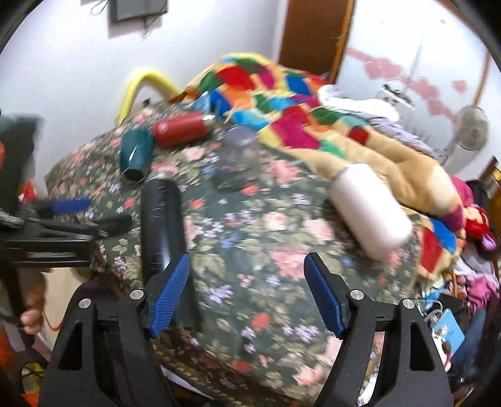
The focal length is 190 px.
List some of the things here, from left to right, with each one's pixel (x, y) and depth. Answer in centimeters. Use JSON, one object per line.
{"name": "teal cup", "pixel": [137, 146], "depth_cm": 29.7}
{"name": "yellow tube", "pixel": [166, 88], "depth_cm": 122.7}
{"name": "red bottle", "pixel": [190, 126], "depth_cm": 35.7}
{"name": "clear plastic jar", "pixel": [238, 165], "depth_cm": 29.0}
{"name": "colorful patchwork blanket", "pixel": [281, 103], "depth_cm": 73.0}
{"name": "white cloth", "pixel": [367, 109], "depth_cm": 68.3}
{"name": "white bottle", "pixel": [376, 220], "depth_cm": 21.5}

